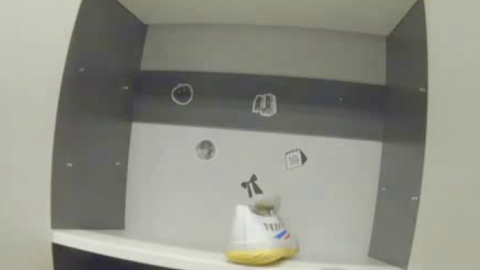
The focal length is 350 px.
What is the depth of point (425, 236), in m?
0.334
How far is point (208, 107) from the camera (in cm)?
65.1
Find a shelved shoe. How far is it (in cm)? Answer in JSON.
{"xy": [261, 233], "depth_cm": 39.3}
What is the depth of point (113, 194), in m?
0.609
